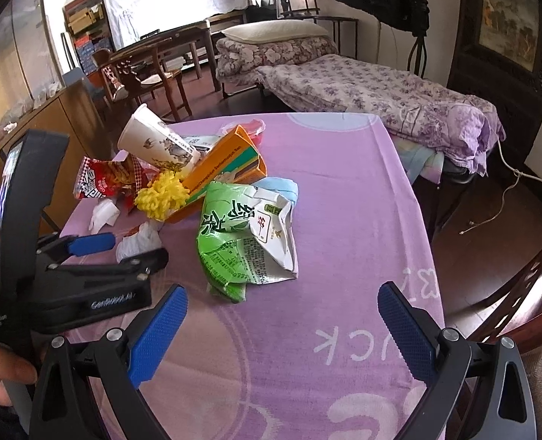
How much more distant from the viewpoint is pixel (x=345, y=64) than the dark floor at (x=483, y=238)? 497 mm
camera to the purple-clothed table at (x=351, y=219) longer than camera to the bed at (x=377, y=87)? no
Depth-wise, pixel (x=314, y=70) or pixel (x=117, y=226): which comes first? pixel (x=117, y=226)
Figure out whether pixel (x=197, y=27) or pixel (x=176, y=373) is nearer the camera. pixel (x=176, y=373)
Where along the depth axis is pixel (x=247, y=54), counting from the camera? 1122 mm
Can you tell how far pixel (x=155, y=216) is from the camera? 202 mm
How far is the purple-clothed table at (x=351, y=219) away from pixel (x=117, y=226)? 267 mm
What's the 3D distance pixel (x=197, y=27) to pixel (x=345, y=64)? 1299 mm
